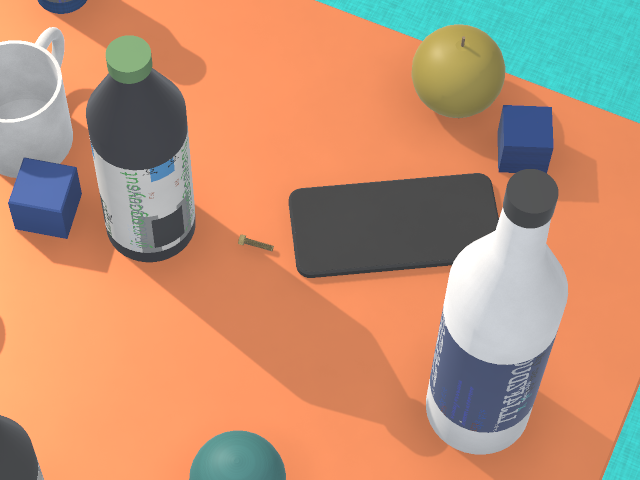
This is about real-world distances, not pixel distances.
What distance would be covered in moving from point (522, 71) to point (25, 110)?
100.8 cm

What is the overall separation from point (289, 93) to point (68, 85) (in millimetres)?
179

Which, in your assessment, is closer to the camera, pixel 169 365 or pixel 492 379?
pixel 492 379

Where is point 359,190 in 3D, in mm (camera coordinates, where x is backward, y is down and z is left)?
(-1285, -39, -31)

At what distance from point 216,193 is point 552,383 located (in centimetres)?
29.9

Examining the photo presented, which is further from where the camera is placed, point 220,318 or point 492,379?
point 220,318

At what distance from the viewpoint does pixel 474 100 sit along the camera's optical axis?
1286 millimetres

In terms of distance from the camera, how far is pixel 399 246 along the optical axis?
49.63 inches

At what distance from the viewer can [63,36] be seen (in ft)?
4.280

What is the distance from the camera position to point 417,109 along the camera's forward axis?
1.334 metres

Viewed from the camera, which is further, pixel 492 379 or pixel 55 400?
pixel 55 400

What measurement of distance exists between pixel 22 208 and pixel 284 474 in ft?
0.956

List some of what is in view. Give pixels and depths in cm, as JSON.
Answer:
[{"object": "phone", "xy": [389, 223], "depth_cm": 127.1}, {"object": "block", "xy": [45, 198], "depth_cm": 123.6}]

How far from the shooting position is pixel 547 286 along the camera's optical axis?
1.010 metres

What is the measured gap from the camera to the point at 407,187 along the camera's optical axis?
4.223 feet

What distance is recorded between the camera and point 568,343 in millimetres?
1232

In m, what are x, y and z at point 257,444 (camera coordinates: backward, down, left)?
(-1.122, 0.139, 0.043)

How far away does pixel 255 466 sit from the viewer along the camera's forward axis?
1109 millimetres
